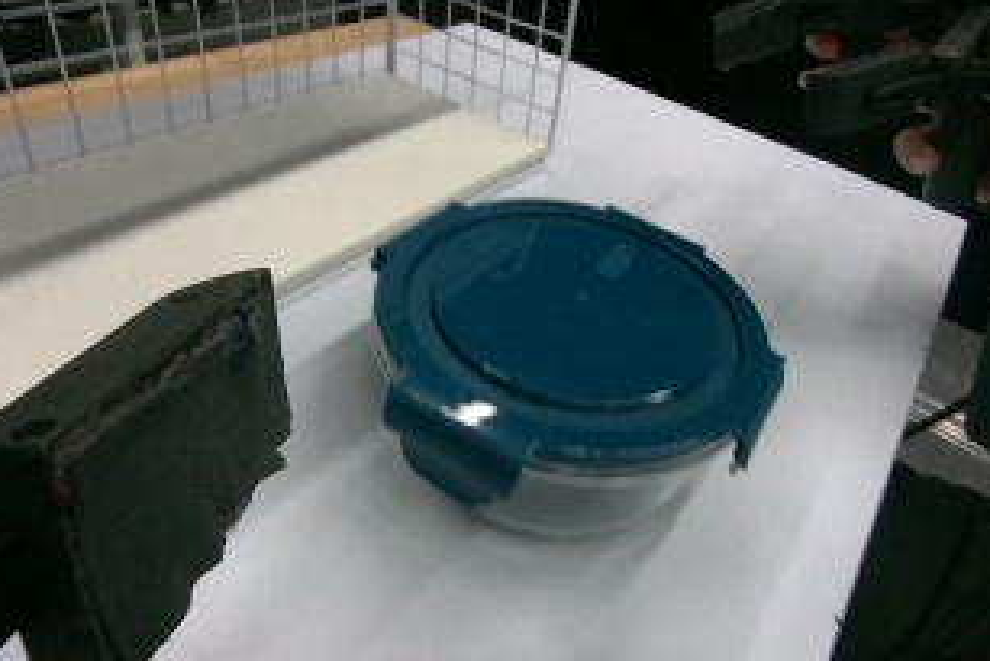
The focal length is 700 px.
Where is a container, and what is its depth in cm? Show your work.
Pixel: (578, 356)
Endpoints: (389, 379), (778, 353)
Size in pixels = √((778 - 389)² + (379 - 353)²) = 390 px
True size ≈ 13.9 cm
Distance = focal length · true size / size in pixels = 700 · 13.9 / 390 = 24.9 cm
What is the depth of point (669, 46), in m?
0.835
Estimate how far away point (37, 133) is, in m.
0.398
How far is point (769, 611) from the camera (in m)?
0.247
